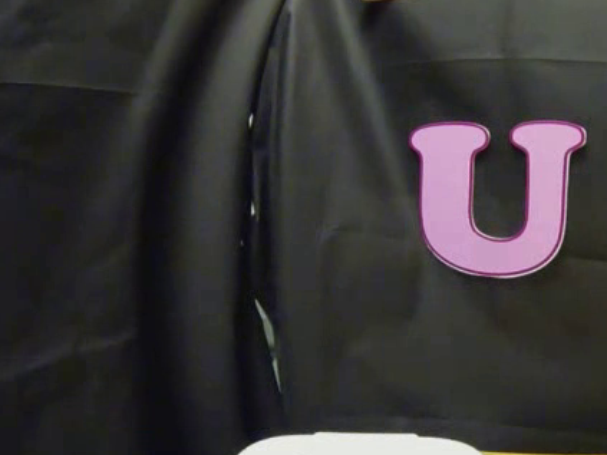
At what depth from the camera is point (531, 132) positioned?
62.3 cm

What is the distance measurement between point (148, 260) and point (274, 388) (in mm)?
378

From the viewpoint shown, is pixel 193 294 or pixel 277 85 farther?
pixel 277 85

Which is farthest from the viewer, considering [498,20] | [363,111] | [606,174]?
[363,111]

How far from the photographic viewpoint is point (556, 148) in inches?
23.65

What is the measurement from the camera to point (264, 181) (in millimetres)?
842

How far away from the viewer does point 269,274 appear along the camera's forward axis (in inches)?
33.28

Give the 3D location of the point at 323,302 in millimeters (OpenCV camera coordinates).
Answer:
(33, 145, 799)

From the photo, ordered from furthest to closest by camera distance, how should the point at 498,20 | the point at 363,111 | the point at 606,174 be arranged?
the point at 363,111 > the point at 498,20 > the point at 606,174

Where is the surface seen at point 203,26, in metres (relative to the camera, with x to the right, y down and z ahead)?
(-0.223, -0.383, 0.730)

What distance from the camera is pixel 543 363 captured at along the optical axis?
63.5 cm

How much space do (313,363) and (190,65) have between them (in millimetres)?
621

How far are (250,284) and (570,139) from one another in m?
0.609

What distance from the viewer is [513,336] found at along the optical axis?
66.5 centimetres

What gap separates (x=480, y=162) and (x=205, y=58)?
0.526m

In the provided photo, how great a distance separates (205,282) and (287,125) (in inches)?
12.96

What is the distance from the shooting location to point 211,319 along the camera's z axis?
76.2cm

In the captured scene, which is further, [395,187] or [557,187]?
[395,187]

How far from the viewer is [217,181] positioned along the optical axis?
2.580 ft

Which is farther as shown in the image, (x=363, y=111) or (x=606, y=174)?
(x=363, y=111)

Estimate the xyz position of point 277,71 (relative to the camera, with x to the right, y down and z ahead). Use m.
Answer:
(-0.079, -0.331, 0.851)

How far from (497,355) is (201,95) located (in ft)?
2.331

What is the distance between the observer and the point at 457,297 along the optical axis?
2.349 feet
